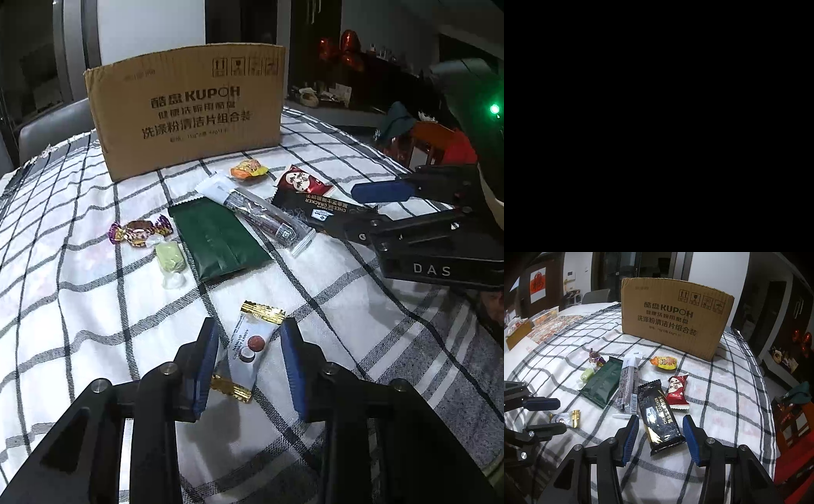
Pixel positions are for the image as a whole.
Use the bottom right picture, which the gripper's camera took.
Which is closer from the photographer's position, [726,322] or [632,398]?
[632,398]

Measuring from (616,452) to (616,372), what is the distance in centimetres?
13.3

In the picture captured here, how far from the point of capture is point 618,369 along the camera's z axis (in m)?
0.18

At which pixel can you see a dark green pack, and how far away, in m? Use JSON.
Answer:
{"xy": [603, 382], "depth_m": 0.160}

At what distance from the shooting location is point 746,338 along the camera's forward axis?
8.271 feet

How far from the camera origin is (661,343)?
262 mm

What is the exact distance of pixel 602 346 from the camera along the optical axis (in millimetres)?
240

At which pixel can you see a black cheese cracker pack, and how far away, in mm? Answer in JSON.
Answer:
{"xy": [659, 417], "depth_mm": 130}

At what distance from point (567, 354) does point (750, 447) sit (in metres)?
0.40

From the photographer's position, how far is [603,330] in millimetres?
298

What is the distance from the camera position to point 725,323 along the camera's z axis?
0.17 metres

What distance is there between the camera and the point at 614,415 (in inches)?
5.46

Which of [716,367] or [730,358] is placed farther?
[730,358]

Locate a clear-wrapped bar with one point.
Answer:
(629, 384)

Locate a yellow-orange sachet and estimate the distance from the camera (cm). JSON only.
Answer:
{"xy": [664, 362], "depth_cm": 19.5}

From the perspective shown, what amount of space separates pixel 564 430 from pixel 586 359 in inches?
6.05

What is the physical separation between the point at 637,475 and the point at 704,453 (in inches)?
3.09

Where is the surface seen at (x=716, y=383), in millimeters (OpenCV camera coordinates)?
(100, -4, 200)

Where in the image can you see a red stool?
[798, 465]

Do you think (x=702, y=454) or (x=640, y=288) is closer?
(x=702, y=454)

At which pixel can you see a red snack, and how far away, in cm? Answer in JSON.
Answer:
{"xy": [677, 393], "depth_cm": 15.2}

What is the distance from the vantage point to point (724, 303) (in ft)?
0.47

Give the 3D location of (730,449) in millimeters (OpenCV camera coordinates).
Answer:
(49, 45, 64)
